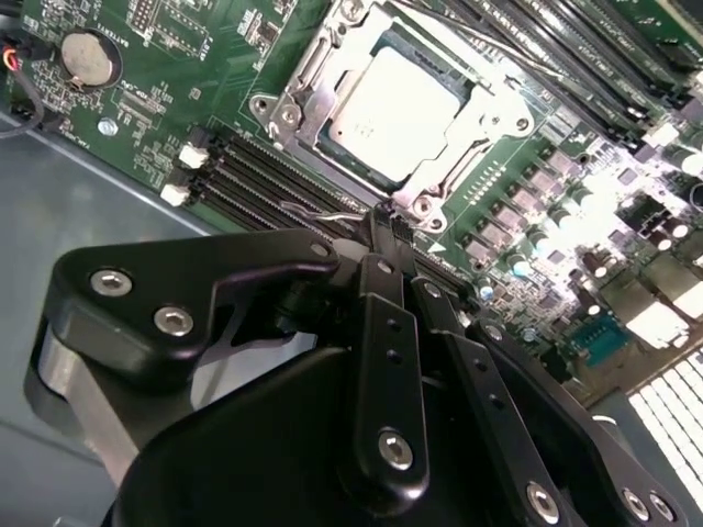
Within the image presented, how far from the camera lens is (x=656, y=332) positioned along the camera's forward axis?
19.2 cm

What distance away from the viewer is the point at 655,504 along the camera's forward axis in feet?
0.260

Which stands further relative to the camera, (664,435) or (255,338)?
(664,435)

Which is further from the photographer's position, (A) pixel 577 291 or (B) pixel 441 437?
(A) pixel 577 291

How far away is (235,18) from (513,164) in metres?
0.128

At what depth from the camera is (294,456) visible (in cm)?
6.4

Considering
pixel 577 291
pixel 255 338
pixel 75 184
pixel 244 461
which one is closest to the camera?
pixel 244 461

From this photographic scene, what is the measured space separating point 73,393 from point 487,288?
180mm

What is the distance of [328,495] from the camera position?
0.200 feet

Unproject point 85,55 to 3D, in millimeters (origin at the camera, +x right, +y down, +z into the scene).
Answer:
(-105, -82, 170)

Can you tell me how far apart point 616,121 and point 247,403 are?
181 millimetres

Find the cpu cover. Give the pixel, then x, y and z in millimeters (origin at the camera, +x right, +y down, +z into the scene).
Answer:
(310, 110), at (-16, -61, 175)

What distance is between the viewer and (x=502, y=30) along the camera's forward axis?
0.162m

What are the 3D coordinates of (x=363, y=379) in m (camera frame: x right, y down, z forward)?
(0.002, 0.020, 0.075)

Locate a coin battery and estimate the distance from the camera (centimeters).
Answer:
(89, 57), 17.0 centimeters

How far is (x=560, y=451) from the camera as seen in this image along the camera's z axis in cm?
9.1

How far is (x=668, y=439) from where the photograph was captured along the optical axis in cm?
17.8

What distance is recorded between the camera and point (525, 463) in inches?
2.81

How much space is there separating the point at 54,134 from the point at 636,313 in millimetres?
271

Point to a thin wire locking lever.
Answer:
[320,217]
